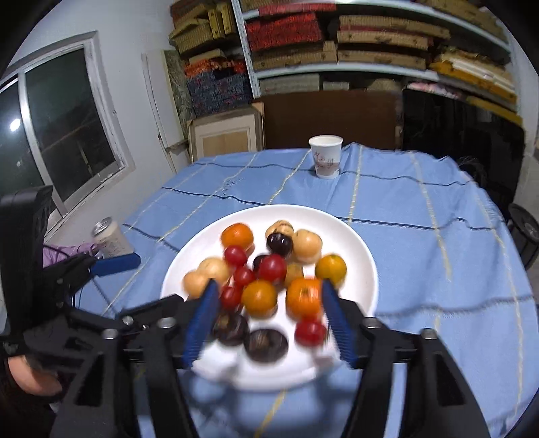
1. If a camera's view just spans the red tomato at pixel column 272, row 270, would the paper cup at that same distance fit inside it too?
No.
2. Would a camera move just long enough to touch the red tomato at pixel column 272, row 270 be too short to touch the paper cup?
Yes.
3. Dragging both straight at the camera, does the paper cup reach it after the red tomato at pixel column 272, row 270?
Yes.
